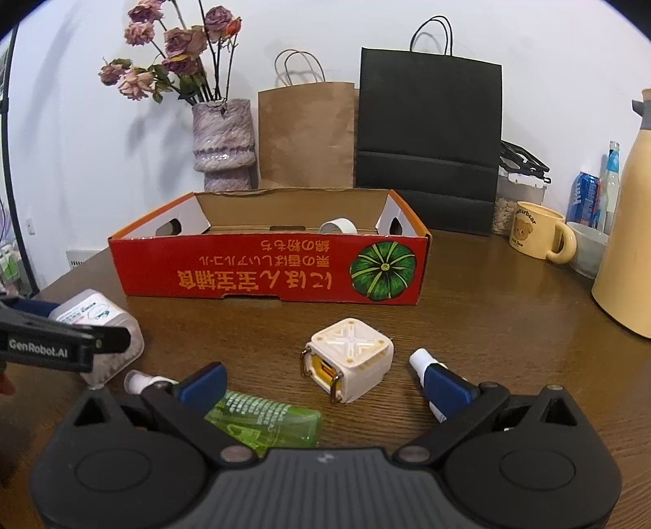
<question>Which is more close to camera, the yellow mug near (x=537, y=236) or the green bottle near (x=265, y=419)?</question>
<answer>The green bottle.</answer>
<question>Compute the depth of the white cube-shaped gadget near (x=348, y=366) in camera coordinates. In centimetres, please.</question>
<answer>Roughly 16.9cm.</answer>
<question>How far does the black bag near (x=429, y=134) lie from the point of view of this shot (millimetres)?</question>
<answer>Roughly 441mm.</answer>
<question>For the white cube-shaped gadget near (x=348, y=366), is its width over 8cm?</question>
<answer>Nope.</answer>
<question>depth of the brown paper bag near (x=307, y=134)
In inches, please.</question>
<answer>Roughly 20.7in.</answer>
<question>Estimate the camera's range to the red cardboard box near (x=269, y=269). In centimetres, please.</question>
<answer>Roughly 27.1cm.</answer>
